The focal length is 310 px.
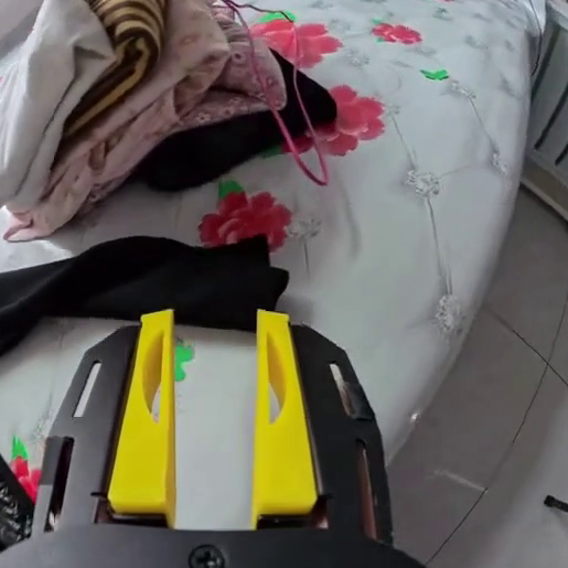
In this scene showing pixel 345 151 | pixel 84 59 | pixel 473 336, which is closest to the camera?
pixel 84 59

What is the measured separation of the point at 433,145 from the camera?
1.106 feet

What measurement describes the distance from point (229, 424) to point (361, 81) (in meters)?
0.459

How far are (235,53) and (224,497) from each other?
1.324 ft

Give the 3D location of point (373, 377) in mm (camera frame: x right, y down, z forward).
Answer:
(74, 72, 240)

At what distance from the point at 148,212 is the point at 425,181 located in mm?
305

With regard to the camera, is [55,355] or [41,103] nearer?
[41,103]

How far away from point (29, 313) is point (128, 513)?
32.5cm

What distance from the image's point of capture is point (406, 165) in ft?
1.068

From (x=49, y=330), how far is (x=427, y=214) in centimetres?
42.0

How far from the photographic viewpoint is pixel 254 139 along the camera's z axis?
33.1cm

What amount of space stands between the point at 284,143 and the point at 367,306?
21.1 centimetres

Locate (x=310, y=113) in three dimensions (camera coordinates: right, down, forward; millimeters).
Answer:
(41, -201, 347)

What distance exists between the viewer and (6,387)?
0.246 metres

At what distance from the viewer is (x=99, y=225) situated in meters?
0.326

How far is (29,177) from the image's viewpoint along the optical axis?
0.790 ft

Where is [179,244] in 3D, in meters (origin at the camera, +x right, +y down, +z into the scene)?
(-0.098, -0.039, 0.282)

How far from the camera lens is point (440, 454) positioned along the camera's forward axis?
0.749ft

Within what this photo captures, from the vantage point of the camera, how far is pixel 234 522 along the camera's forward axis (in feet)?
0.634

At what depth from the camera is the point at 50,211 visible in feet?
0.946

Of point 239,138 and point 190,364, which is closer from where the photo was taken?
point 190,364

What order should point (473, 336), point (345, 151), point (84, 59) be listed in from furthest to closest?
point (345, 151)
point (473, 336)
point (84, 59)
